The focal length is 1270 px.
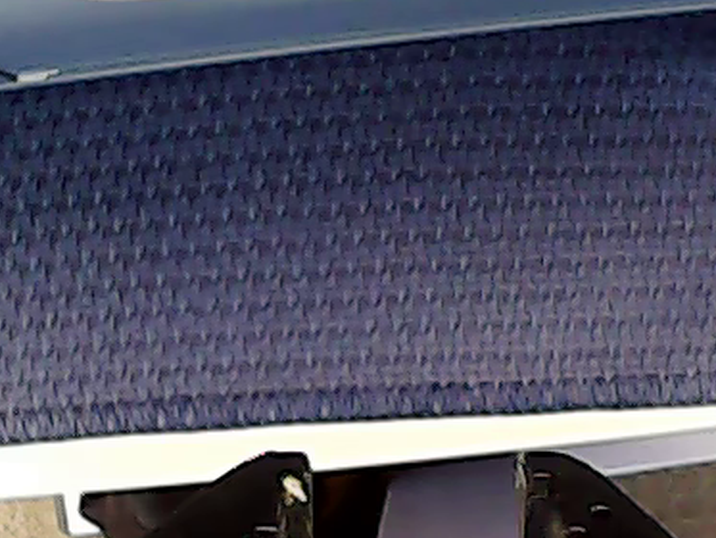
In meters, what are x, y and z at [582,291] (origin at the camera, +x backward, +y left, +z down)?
(-0.279, -0.050, 0.005)

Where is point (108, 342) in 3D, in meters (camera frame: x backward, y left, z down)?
(-0.283, 0.056, 0.017)

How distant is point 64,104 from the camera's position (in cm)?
27.7

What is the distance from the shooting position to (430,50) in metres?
0.275

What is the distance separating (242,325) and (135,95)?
0.056 meters

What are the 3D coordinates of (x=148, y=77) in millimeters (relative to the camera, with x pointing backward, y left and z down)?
(-277, 46, -42)

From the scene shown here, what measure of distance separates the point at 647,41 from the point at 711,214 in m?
0.041

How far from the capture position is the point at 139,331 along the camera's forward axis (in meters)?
0.283

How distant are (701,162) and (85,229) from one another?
138 millimetres

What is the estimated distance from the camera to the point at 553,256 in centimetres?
27.8

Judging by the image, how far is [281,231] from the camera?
0.279 metres

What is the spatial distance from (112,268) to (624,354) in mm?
116

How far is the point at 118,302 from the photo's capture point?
11.11 inches

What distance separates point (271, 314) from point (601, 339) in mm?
74

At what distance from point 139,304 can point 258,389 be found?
3.3cm

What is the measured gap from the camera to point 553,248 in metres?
0.278

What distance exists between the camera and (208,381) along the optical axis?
284 mm

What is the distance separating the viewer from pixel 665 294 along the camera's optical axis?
0.279 m
